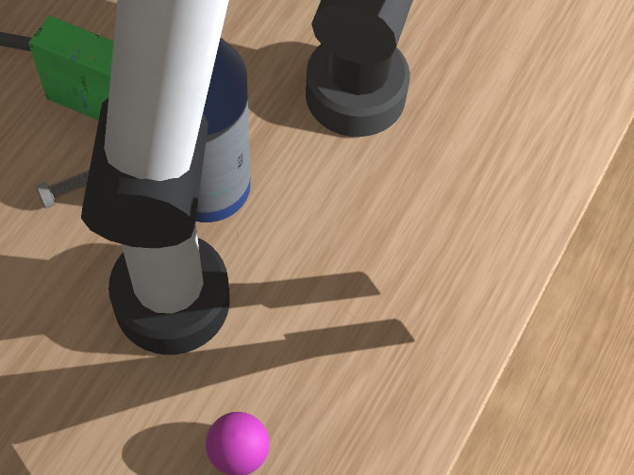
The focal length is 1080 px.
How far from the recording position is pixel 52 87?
78.8cm

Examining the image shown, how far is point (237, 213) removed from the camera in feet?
2.527

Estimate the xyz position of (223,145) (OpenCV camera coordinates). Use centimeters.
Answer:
(-6.0, -5.8, 68.4)

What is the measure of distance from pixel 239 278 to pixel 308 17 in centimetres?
23.5

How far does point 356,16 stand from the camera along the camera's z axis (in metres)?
0.689

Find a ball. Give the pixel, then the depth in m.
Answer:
[237, 444], 0.652 m

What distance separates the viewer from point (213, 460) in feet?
2.165

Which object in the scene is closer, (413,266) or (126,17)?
(126,17)

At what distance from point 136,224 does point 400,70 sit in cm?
29.7

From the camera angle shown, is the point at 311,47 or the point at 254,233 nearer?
the point at 254,233

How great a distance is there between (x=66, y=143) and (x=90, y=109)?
0.031 meters

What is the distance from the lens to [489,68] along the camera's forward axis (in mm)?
838

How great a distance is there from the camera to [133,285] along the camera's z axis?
684 millimetres

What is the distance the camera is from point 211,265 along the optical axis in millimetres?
712

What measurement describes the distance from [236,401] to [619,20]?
0.437 meters

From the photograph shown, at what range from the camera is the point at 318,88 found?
30.74 inches

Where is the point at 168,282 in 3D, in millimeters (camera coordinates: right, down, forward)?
(-90, 27, 654)
